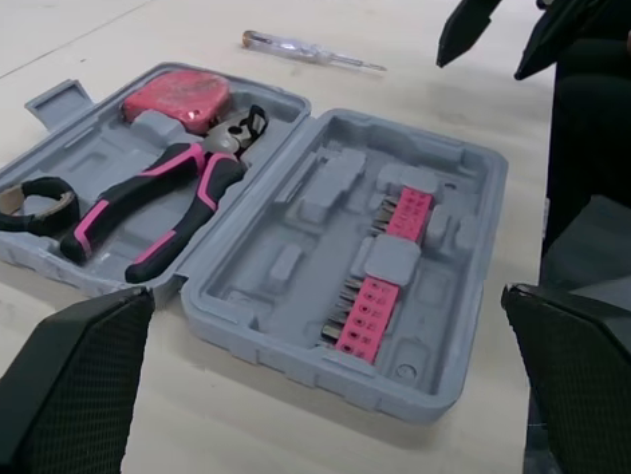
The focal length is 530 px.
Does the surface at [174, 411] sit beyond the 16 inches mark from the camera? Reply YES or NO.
NO.
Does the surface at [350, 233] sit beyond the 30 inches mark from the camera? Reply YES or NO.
NO.
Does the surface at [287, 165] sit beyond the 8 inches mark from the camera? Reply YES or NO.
YES.
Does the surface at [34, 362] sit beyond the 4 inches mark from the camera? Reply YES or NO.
NO.
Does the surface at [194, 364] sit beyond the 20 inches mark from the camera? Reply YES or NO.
NO.
